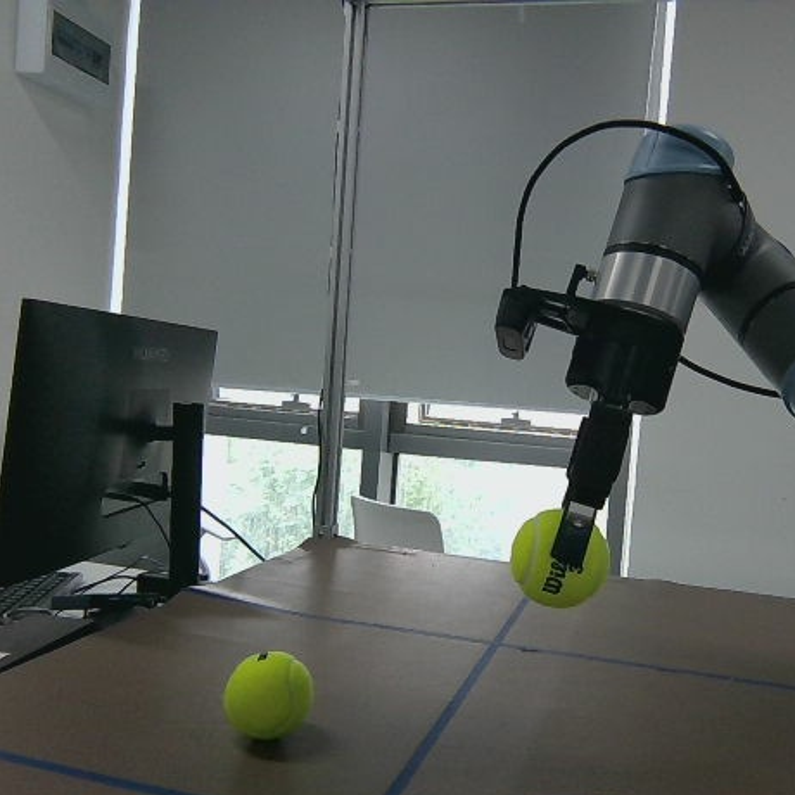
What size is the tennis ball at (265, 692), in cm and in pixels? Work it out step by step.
True size: about 6.7 cm
Edges: (231, 675), (306, 713)
Apparent size = sqrt((306 - 231)^2 + (713 - 675)^2) = 84 px
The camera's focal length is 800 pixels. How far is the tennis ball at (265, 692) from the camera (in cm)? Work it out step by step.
Depth = focal length * true size / apparent size = 800 * 6.7 / 84 = 63.8 cm
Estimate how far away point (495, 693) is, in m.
0.764
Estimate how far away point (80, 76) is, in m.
2.357
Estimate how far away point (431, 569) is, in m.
1.206
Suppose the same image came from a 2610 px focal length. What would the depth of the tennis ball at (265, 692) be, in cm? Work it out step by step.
Depth = focal length * true size / apparent size = 2610 * 6.7 / 84 = 208.2 cm
